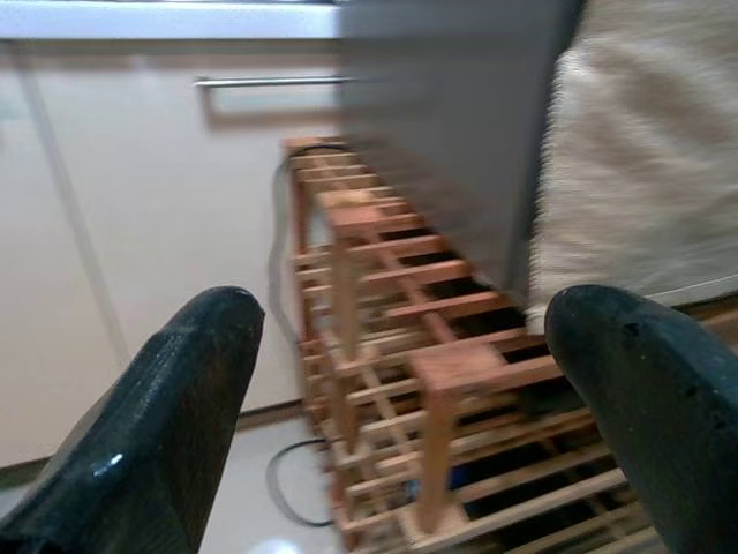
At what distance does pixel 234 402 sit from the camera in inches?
3.41

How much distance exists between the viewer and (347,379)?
1.840ft

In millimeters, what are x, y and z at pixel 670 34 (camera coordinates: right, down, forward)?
(155, -123, 240)

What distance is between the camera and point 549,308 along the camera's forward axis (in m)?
0.103

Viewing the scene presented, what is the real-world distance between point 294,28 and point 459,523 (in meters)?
0.593

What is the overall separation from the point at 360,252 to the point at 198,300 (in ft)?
1.229

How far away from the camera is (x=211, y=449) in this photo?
7.5 centimetres

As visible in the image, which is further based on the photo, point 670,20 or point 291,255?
point 291,255

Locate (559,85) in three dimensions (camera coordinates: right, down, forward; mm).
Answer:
(108, -106, 263)

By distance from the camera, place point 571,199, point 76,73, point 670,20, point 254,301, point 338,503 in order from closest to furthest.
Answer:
1. point 254,301
2. point 670,20
3. point 571,199
4. point 76,73
5. point 338,503

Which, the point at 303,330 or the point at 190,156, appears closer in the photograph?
the point at 190,156

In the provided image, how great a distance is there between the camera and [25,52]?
54.9 cm

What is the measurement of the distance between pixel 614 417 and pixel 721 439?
0.022 meters

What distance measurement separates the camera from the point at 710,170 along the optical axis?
27.1cm

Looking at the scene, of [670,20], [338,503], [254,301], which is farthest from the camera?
[338,503]

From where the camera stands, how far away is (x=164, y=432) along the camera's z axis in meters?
0.060

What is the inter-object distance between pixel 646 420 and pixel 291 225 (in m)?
0.698

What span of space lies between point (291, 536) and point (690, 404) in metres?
0.918

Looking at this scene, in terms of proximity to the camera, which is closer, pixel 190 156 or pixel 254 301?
pixel 254 301

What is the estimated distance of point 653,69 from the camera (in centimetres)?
24.8

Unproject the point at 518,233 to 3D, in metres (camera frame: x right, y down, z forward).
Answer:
(0.102, -0.027, 0.320)

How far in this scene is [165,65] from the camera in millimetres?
592

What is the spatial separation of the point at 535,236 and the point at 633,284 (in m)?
0.070
